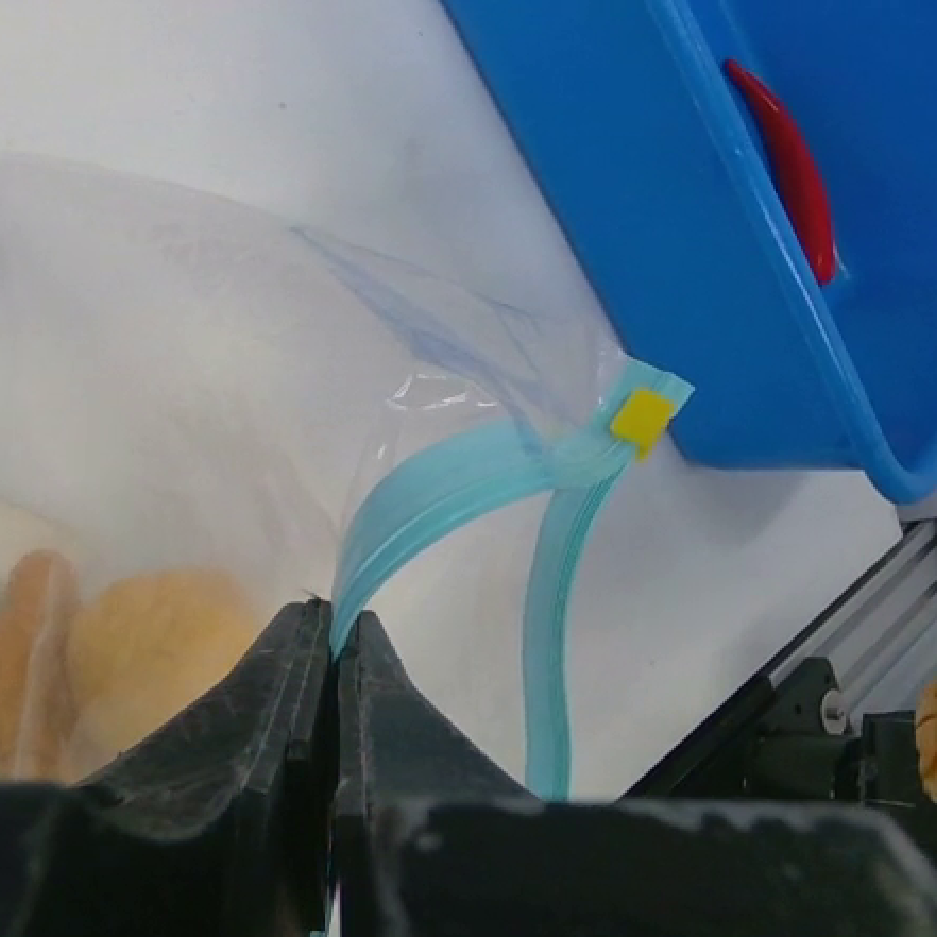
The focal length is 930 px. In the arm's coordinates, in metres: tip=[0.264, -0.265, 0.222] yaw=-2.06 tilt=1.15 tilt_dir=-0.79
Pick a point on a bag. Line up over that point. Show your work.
Bag: pixel (32, 447)
Spot straight below the gripper: (24, 649)
Error right in the image ≈ -0.001 m
Error up in the image ≈ 0.073 m
Image right, in the arm's axes = (cos(yaw), sin(yaw)) = (cos(-2.06), sin(-2.06)) = (-0.470, -0.883)
Image up, in the arm's axes = (-sin(yaw), cos(yaw)) = (0.883, -0.470)
Move = error right * image right + error up * image up = -0.001 * (-0.470, -0.883) + 0.073 * (0.883, -0.470) = (0.065, -0.033) m
New position = tip + move = (0.264, -0.265) + (0.065, -0.033) = (0.329, -0.298) m
Length of the move = sqrt(0.065^2 + (-0.033)^2) = 0.073 m
Lined up before moving (within 0.02 m)? 0.073 >= 0.02, so no
